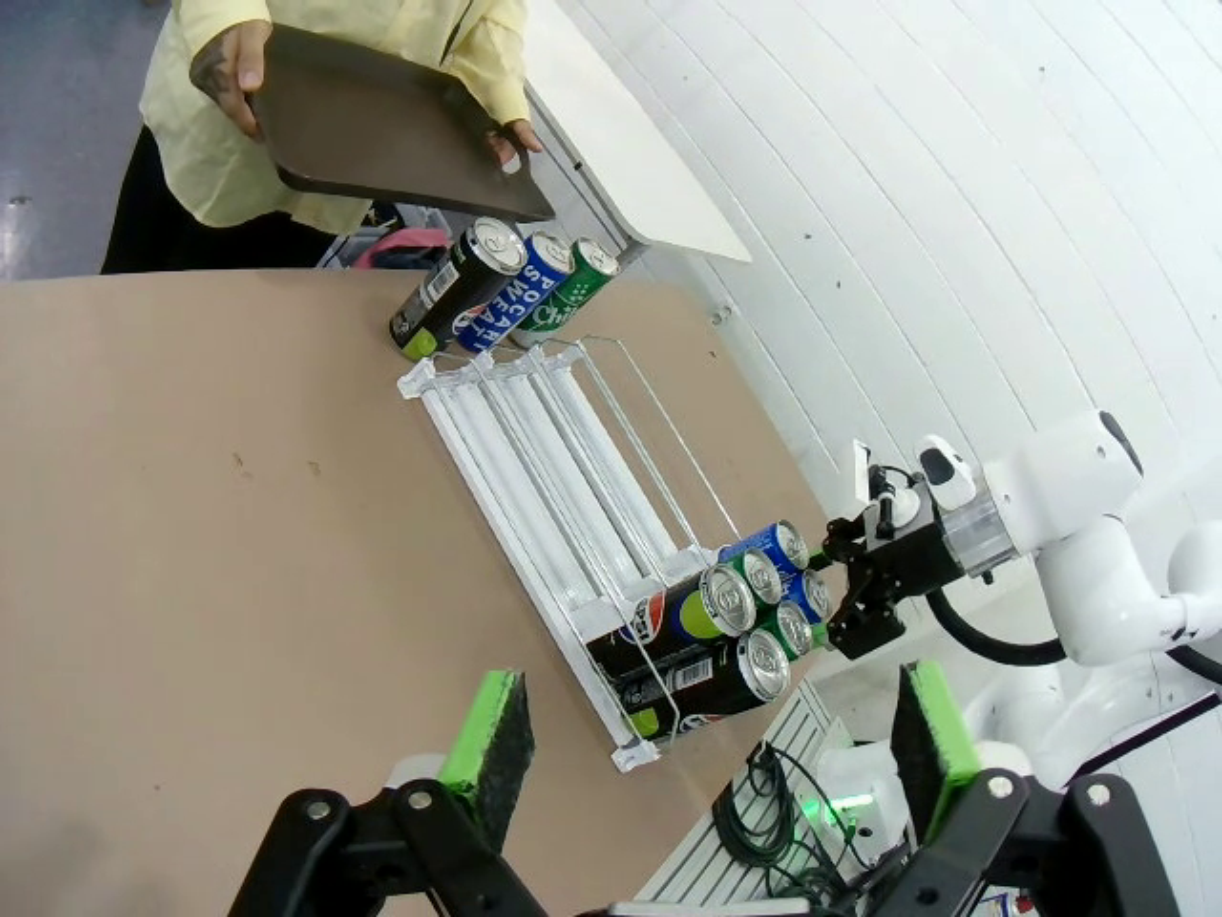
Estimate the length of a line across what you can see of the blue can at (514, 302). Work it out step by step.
True size ≈ 12.7 cm
Opposite edges: (480, 350), (561, 238)
Apparent size = √((561 - 480)² + (350 - 238)²) = 138 px
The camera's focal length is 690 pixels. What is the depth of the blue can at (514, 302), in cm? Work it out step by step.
Depth = focal length · true size / apparent size = 690 · 12.7 / 138 = 63.5 cm
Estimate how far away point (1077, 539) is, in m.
0.473
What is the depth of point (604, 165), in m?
1.254
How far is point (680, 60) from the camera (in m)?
1.994
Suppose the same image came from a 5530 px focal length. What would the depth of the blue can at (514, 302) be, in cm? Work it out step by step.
Depth = focal length · true size / apparent size = 5530 · 12.7 / 138 = 508.9 cm
